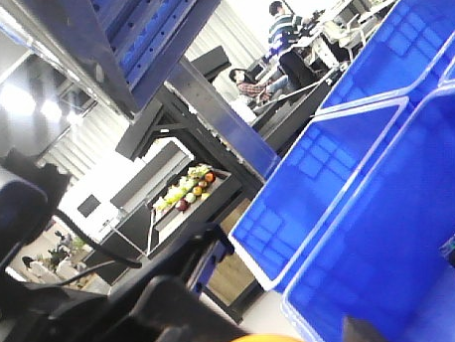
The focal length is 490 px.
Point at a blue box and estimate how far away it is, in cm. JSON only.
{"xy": [277, 232], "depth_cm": 103.2}
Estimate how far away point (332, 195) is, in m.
1.057
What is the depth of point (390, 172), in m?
0.603
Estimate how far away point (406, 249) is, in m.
0.622
